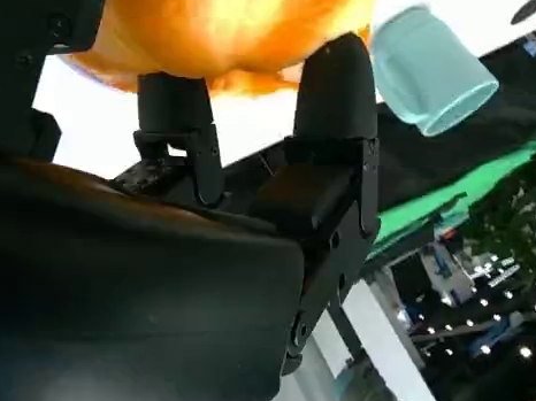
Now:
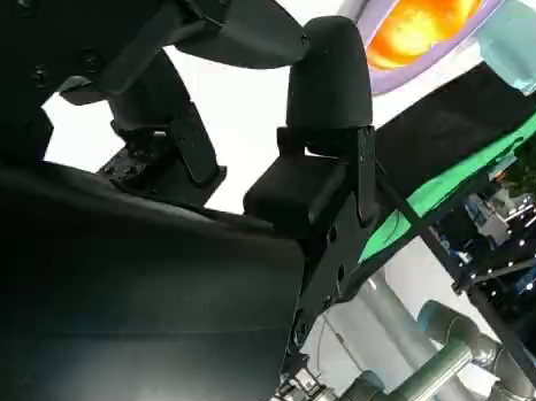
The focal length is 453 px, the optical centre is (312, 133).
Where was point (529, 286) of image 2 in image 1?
[486, 350]
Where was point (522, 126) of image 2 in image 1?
[461, 181]
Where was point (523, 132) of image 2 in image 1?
[466, 188]
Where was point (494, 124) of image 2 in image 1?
[429, 173]
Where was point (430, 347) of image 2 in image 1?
out of view
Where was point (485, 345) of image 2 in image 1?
out of view
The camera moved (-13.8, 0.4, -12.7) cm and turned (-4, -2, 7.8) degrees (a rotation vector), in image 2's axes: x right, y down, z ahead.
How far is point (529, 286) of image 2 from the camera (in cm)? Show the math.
Match in image 1: (486, 350)
Lens distortion: small
With the camera's turn undone = (486, 350) rotated by (4, 2, -7.8) degrees = (525, 289)
Disparity in x = 525 − 529 = -4 px, too small to triangulate
Depth ≈ 512.5 cm
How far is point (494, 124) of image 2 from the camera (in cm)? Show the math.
Match in image 1: (429, 173)
Lens distortion: small
With the camera's turn undone = (429, 173) rotated by (4, 2, -7.8) degrees = (448, 124)
Disparity in x = 448 − 494 = -46 px
Pixels from centre = 448 − 312 = 136 px
Depth = (focal length × move right − pixels from centre × move ahead) ÷ disparity = (453 × (-13.8) − 136 × (-12.7)) ÷ (-46) = (-6251.4 − (-1727.2)) ÷ (-46) = -4524.2 ÷ (-46) = 98.4 cm
